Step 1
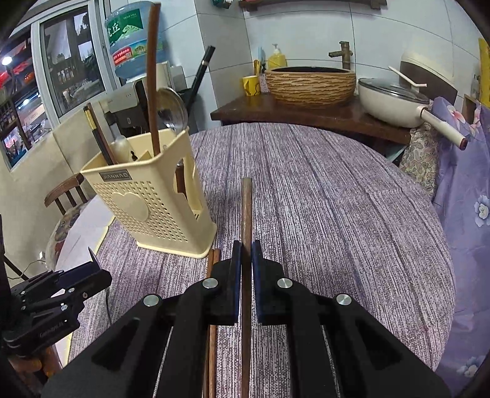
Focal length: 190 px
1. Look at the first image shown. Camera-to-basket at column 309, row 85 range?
About 0.53 metres from the camera.
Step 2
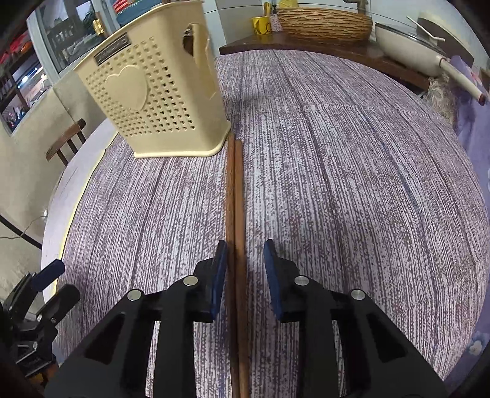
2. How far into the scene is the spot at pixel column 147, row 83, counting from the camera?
The depth is 0.12 metres.
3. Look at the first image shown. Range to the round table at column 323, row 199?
Looks like 0.28 metres.
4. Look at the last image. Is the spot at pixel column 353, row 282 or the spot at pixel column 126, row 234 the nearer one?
Going with the spot at pixel column 353, row 282.
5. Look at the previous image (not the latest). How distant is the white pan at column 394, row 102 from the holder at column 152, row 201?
Around 0.64 metres.
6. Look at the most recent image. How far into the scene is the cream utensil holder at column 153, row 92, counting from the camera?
It's about 0.13 metres away.
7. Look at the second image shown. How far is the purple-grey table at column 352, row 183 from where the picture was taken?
That's 0.14 metres.
